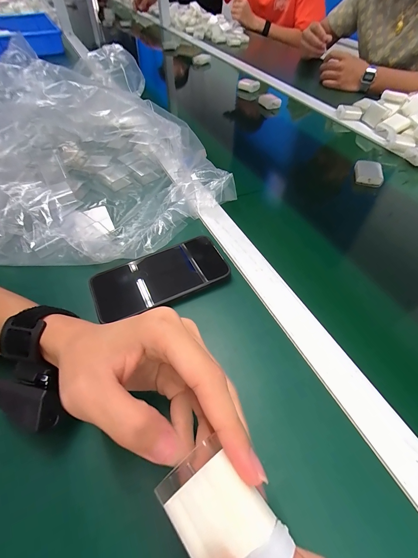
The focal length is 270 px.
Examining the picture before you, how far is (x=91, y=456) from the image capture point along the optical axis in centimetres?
22.2

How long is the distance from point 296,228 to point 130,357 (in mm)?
1229

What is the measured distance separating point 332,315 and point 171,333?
4.587 feet

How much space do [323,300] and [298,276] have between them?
0.179 meters

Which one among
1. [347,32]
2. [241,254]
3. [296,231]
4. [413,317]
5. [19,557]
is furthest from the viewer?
[413,317]

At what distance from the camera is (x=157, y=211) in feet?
1.284

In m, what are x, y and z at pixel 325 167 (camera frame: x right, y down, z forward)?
(0.464, -0.443, 1.056)

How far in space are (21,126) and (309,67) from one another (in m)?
0.897

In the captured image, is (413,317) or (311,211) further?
(413,317)

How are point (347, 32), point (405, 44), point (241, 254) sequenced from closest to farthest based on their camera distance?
point (241, 254), point (405, 44), point (347, 32)

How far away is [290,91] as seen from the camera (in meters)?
0.853

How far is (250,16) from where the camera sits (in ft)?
3.857

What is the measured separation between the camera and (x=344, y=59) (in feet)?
2.295

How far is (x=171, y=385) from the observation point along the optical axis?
0.191 meters

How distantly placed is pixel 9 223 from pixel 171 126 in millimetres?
258

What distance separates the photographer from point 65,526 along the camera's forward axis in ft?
0.650

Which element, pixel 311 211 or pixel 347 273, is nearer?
pixel 311 211

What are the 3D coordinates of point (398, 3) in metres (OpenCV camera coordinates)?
(0.536, -0.780, 0.752)

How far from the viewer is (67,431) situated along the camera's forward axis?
22.9cm

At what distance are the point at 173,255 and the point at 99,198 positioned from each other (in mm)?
156

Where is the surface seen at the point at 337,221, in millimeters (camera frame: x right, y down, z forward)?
(612, -273, 1264)

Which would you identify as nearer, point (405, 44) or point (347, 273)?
point (405, 44)

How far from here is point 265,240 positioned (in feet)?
4.222
